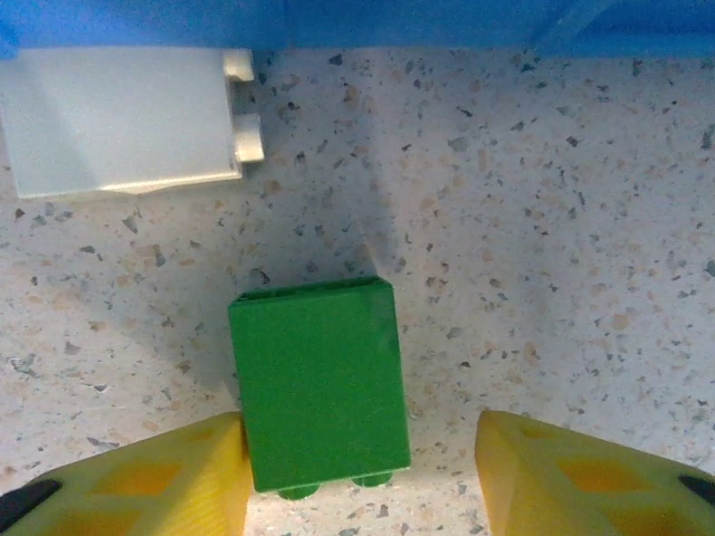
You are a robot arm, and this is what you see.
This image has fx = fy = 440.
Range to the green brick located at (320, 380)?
Roughly 3.3 inches.

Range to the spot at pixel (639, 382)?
Roughly 4.3 inches.

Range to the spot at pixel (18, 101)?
Roughly 2.9 inches.

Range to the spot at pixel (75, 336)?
Roughly 3.7 inches.

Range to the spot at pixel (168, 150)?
Roughly 3.1 inches.

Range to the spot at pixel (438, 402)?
Roughly 4.1 inches.

